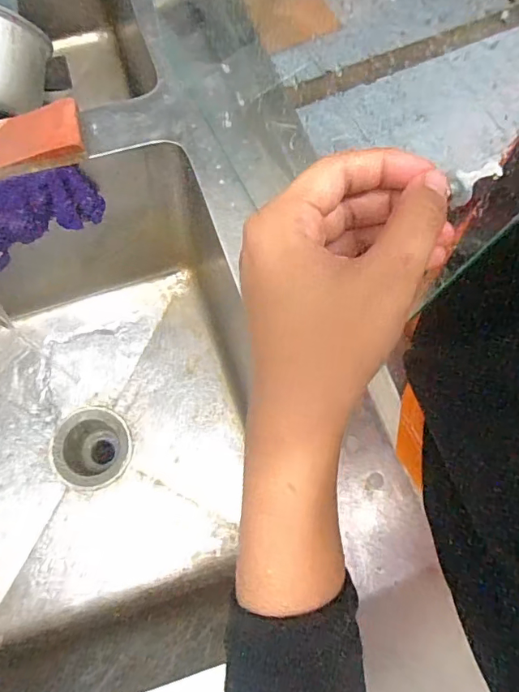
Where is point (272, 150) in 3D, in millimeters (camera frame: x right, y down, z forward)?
(10, -186, 452)

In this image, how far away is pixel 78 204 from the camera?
0.499 m

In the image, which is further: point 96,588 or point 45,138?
point 96,588

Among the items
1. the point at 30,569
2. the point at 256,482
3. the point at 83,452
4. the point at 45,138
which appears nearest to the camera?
the point at 256,482

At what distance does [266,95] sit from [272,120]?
0.032 m

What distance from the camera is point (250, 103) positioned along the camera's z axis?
467mm

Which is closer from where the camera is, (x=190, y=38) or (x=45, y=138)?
(x=45, y=138)

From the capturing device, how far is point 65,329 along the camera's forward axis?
0.677 metres

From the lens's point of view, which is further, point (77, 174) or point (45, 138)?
point (77, 174)

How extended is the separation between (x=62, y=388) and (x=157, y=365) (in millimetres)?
140

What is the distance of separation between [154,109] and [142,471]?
0.456 m

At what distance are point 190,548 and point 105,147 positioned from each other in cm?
49.6

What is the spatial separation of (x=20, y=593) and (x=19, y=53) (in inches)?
27.96

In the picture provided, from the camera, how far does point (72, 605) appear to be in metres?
0.598

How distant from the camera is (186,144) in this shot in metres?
0.456

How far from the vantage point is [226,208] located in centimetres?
43.9

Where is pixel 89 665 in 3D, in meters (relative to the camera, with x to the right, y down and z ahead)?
(-0.156, 0.290, 0.430)

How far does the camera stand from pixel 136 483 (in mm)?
649

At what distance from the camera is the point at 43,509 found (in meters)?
0.624

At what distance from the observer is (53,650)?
1.635 feet

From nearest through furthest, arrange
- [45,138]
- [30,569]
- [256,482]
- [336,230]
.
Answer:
[256,482] < [336,230] < [45,138] < [30,569]

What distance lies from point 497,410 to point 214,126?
358mm

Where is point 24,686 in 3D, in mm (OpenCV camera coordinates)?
(-209, 301, 414)
